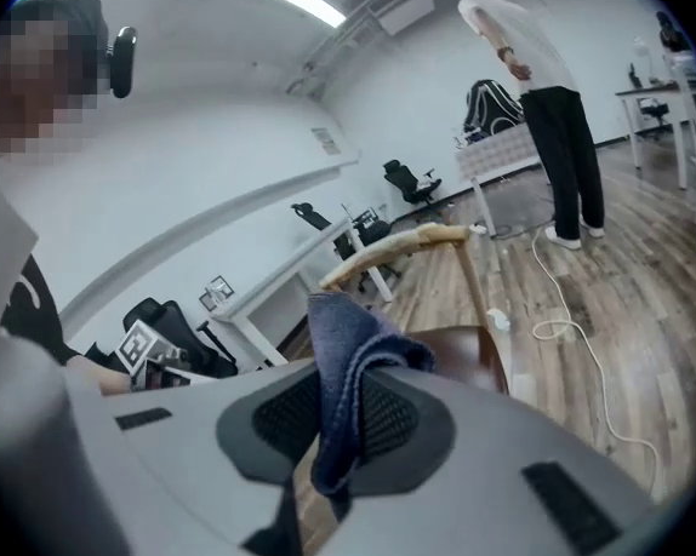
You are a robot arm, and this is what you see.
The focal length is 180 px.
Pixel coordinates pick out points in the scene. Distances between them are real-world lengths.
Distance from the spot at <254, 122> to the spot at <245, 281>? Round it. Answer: It's about 1.9 m.
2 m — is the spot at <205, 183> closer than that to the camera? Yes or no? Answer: yes
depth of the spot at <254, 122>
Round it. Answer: It's roughly 1.7 m from the lens.
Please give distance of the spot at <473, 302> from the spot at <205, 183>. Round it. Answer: I get 2.0 m.
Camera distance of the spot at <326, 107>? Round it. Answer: The depth is 2.8 m.
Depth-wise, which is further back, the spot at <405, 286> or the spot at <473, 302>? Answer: That would be the spot at <405, 286>.
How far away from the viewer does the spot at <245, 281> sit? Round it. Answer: The camera is 1.6 m from the spot at <245, 281>.
